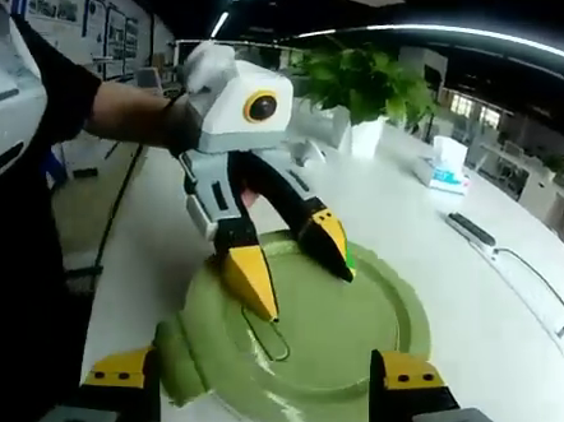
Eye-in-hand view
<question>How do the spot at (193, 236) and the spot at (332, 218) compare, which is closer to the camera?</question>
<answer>The spot at (332, 218) is closer.</answer>
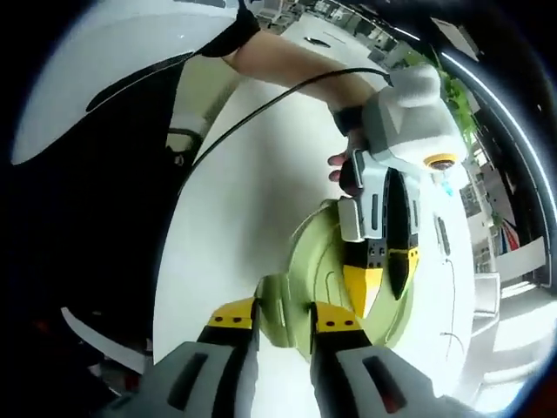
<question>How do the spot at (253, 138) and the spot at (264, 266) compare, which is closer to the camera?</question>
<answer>The spot at (264, 266) is closer.</answer>
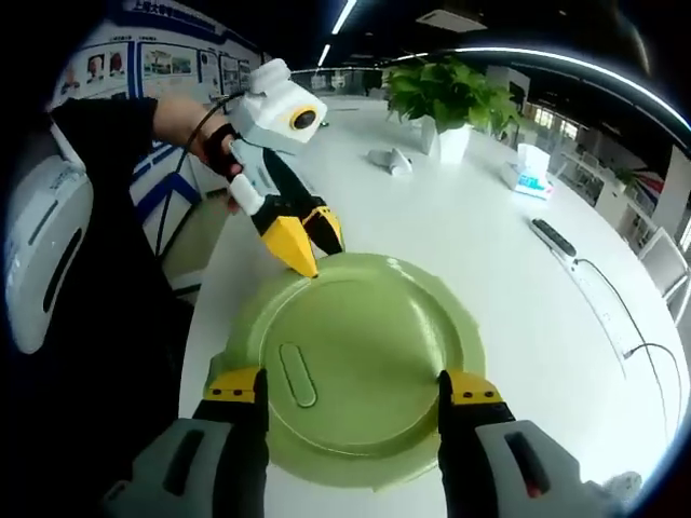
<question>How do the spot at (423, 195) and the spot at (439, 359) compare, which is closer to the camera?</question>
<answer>The spot at (439, 359) is closer.</answer>
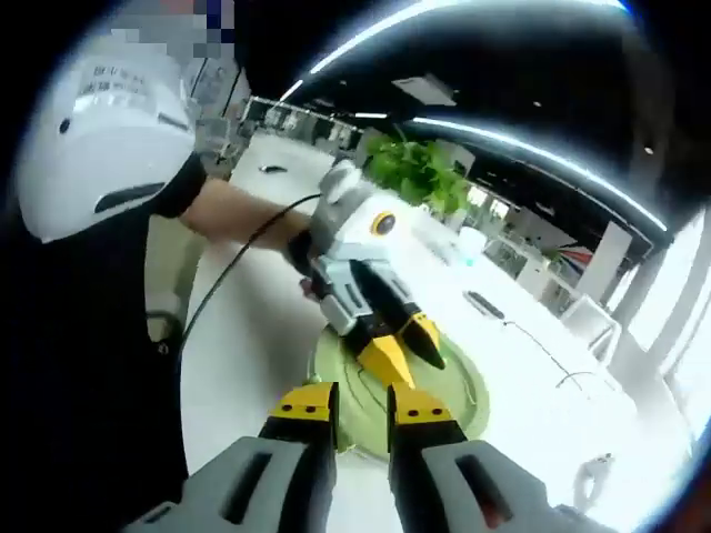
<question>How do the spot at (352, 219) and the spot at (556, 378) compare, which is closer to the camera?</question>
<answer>The spot at (352, 219) is closer.</answer>
